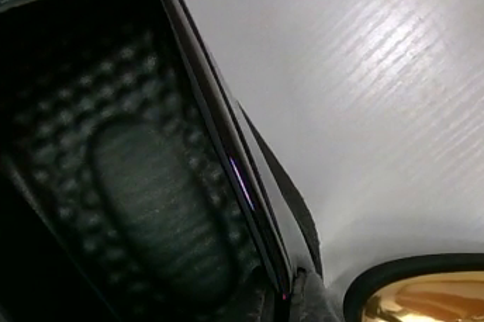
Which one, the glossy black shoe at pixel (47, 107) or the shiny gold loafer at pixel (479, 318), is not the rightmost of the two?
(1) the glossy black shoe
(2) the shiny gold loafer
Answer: 1
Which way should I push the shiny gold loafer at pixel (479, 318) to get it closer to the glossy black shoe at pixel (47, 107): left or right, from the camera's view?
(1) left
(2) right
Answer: 1
